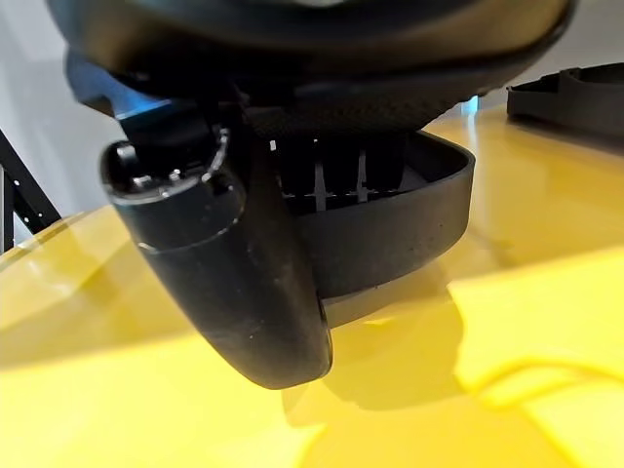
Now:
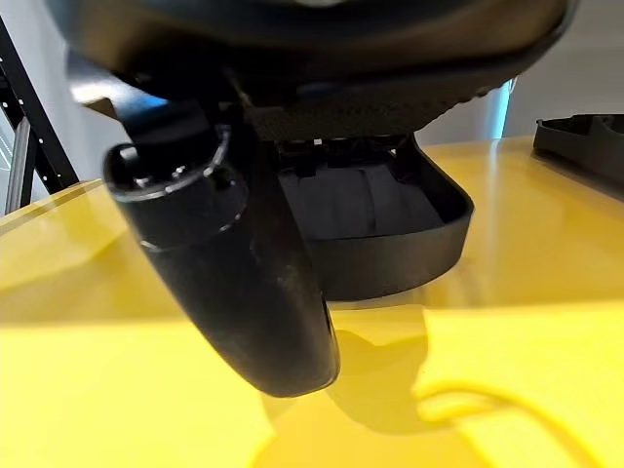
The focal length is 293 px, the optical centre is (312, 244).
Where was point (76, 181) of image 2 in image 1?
[58, 218]
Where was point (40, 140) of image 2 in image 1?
[16, 182]
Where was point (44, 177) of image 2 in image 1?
[25, 219]
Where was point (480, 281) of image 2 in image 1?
[489, 247]
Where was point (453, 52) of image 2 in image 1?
on the gripper
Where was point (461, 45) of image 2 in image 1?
on the gripper
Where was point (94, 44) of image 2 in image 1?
on the gripper
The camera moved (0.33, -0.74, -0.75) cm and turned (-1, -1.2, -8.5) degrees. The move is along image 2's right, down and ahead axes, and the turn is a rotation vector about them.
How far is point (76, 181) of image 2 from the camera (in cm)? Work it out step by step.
Same point in image 1: (58, 218)
Lens distortion: small
With the camera's turn undone = (58, 218) rotated by (1, 1.2, 8.5) degrees = (75, 177)
Parallax in y = 177 − 181 = -4 px, too small to triangulate
Depth by eye ≈ 62.3 cm
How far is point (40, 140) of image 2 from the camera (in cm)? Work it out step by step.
Same point in image 1: (16, 182)
Lens distortion: small
With the camera's turn undone = (16, 182) rotated by (1, 1.2, 8.5) degrees = (39, 136)
Parallax in y = 136 − 140 = -4 px, too small to triangulate
Depth by eye ≈ 56.1 cm
